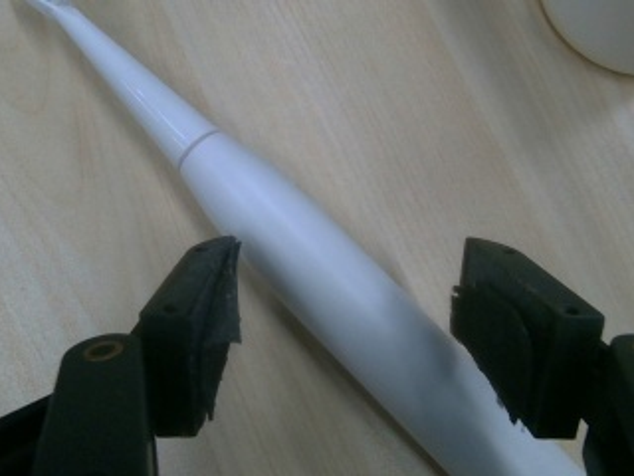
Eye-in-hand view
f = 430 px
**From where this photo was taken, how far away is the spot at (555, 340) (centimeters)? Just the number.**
6.7

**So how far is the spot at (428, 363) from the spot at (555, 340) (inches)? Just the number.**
1.4

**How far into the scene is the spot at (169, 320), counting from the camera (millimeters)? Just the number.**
64

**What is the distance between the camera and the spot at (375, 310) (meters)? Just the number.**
0.107

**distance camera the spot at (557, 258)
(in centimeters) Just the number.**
13.8

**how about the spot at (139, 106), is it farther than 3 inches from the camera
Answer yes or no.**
yes

